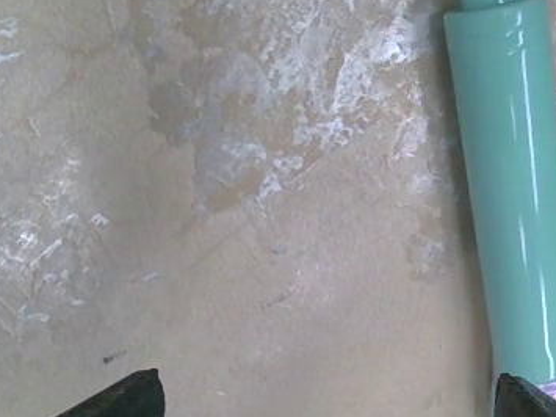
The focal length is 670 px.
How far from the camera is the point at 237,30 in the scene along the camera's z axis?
0.218 metres

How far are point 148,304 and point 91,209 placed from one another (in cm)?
3.8

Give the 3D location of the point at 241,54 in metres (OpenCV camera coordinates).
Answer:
(-0.010, -0.048, 0.220)

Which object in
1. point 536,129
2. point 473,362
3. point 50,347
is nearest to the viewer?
point 536,129

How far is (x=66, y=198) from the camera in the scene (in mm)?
225

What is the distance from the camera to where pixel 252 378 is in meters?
0.255

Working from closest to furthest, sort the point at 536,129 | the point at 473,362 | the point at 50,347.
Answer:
1. the point at 536,129
2. the point at 50,347
3. the point at 473,362

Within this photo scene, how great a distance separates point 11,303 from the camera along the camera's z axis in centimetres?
23.2

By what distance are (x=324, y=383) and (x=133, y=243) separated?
0.091 metres

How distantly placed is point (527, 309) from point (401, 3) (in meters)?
0.112

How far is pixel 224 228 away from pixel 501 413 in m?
0.128

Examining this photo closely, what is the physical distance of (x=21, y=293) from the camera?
232 millimetres

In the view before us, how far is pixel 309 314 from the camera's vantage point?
0.250 m

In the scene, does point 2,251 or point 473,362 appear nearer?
point 2,251

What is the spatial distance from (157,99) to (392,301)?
0.111 metres

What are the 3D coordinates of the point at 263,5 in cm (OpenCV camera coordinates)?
(-0.3, -6.2, 21.7)

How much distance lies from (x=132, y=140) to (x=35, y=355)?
8.2 centimetres

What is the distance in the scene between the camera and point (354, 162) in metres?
0.236

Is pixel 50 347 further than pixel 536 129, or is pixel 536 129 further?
pixel 50 347

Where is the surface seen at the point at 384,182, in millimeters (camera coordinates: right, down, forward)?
(38, -9, 240)

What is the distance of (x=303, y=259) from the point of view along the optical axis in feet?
0.799

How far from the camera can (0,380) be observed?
24.0 cm

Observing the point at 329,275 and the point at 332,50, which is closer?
the point at 332,50
